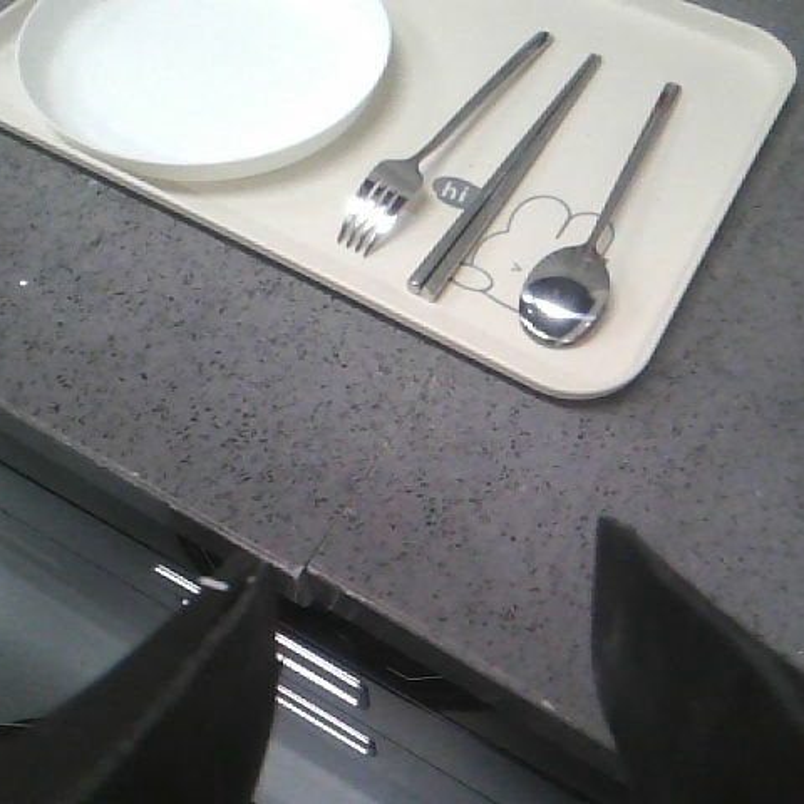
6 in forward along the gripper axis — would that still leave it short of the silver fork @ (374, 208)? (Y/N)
Y

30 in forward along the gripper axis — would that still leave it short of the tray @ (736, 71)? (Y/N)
N

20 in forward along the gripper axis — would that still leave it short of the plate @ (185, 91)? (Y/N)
N

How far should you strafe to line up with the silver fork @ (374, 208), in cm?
2.8 cm left

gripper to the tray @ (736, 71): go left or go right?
Right

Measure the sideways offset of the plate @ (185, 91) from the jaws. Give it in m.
0.125 m left

